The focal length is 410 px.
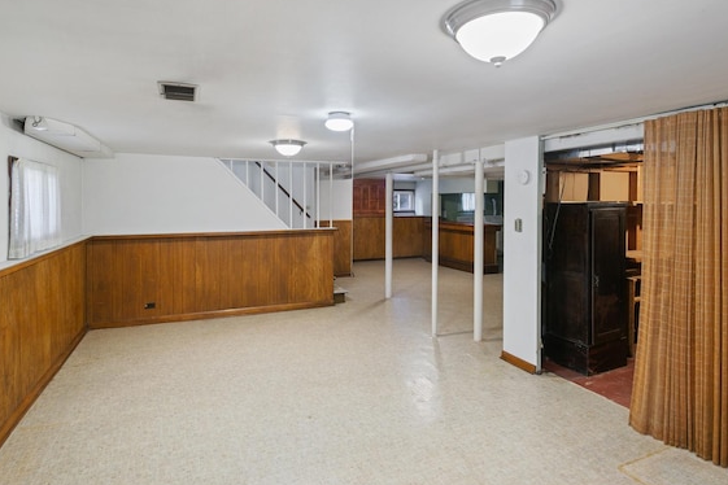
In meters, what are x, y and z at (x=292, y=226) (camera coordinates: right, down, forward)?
(-1.09, -0.25, 6.24)

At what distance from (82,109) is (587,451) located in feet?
12.9

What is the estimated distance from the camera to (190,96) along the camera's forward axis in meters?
2.30

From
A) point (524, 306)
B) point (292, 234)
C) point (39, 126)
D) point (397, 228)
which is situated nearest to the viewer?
point (39, 126)

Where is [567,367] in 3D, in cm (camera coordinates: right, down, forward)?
(187, 115, 379)

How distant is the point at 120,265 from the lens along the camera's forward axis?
16.4 ft

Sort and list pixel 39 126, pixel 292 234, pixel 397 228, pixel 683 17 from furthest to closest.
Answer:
1. pixel 397 228
2. pixel 292 234
3. pixel 39 126
4. pixel 683 17

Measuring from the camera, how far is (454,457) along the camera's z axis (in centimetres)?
242

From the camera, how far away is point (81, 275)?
15.1ft

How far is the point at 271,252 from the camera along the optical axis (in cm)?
573

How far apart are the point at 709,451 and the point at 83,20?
371 centimetres

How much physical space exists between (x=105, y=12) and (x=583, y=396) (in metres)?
3.75

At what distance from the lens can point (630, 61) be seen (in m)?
1.74

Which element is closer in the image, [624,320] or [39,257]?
[39,257]

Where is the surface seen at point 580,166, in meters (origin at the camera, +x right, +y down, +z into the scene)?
(2.12, -0.75, 4.03)

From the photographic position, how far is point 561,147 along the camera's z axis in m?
3.41

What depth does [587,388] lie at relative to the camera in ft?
11.1

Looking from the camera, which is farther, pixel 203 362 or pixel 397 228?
pixel 397 228

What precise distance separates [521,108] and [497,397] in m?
2.14

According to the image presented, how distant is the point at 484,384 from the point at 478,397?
265mm

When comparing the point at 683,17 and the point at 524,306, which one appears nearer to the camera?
the point at 683,17

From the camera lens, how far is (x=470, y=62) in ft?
5.88

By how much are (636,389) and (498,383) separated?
3.29 feet
